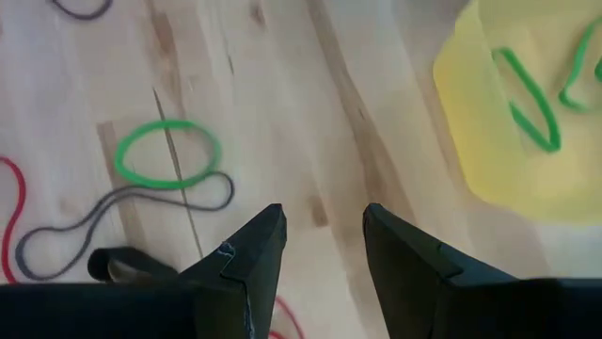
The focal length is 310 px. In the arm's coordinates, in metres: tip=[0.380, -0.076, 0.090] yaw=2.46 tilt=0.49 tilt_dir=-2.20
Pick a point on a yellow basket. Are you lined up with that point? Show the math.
Yellow basket: pixel (540, 183)
Where the gripper would land: (319, 213)
Gap right in the image ≈ 0.149 m
Gap up in the image ≈ 0.020 m
Image right, in the arm's axes = (cos(yaw), sin(yaw)) = (cos(2.46), sin(2.46)) = (-0.777, 0.630)
Image up, in the arm's axes = (-sin(yaw), cos(yaw)) = (-0.630, -0.777)
Move = gap right × image right + gap up × image up = 0.149 × (-0.777, 0.630) + 0.020 × (-0.630, -0.777) = (-0.128, 0.078) m
New position = tip + move = (0.380, -0.076) + (-0.128, 0.078) = (0.252, 0.002) m
Distance to move = √((-0.128)² + 0.078²) = 0.150 m
Lined up (within 0.02 m)? 0.150 ≥ 0.02, so no
